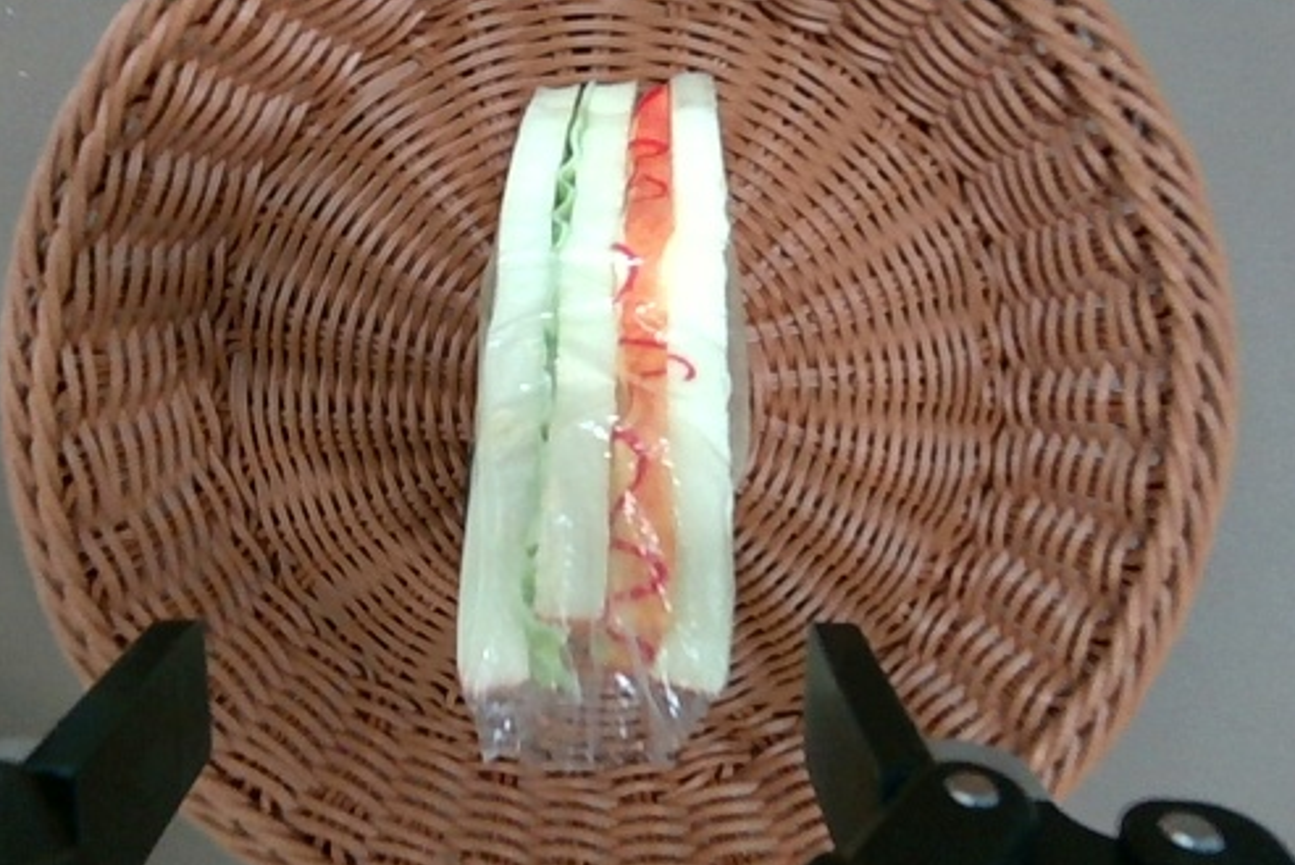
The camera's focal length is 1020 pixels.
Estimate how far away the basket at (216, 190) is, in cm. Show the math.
Physical size ≈ 29.1 cm
Edges: (1, 352), (1233, 352)
Apparent size = 1233 − 1 = 1232 px
Depth = focal length × physical size / apparent size = 1020 × 29.1 / 1232 = 24.1 cm
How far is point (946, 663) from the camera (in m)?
0.277
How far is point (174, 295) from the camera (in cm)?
27.0
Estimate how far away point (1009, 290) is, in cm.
27.6
